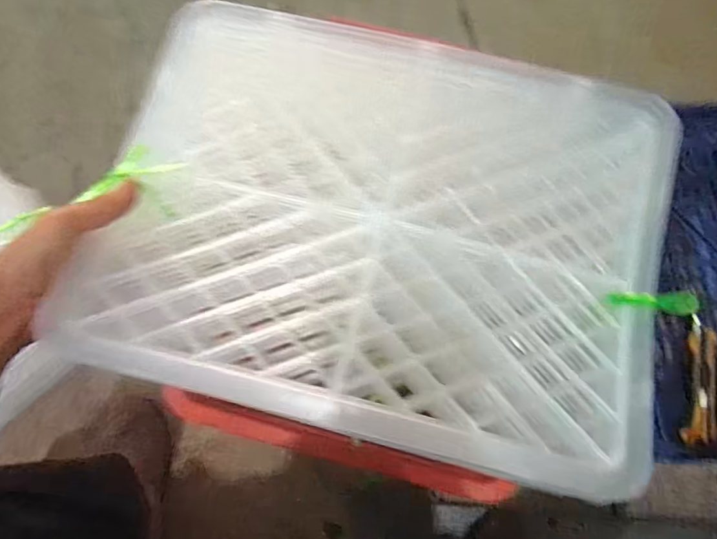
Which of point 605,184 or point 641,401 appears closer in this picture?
point 641,401

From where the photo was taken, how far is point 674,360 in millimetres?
591

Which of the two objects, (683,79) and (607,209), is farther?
(683,79)

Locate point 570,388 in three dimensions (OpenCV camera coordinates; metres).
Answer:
(0.152, 0.085, 0.362)

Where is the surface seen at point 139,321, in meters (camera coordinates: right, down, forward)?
(-0.156, 0.037, 0.373)

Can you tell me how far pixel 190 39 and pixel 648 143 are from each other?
38.4 centimetres

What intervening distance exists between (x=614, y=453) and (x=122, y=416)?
64.4cm

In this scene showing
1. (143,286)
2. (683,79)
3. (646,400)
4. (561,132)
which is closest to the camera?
(646,400)

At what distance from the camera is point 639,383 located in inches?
13.82

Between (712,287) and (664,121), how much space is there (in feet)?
1.10

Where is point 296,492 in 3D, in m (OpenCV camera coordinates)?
(-0.089, 0.318, 0.740)

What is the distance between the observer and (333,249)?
391 mm

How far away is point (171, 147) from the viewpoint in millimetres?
409

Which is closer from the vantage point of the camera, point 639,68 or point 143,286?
point 143,286

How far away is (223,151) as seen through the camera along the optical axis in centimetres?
41.2

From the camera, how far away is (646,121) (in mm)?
409

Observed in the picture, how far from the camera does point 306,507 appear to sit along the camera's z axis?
73.2 cm

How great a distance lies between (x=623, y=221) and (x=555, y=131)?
0.09m

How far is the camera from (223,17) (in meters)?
0.43

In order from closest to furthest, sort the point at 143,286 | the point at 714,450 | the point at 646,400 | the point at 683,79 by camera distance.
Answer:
the point at 646,400 < the point at 143,286 < the point at 714,450 < the point at 683,79

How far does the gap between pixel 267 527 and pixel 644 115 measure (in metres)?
0.69

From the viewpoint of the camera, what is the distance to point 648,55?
0.91 meters

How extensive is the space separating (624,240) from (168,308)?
0.35 m
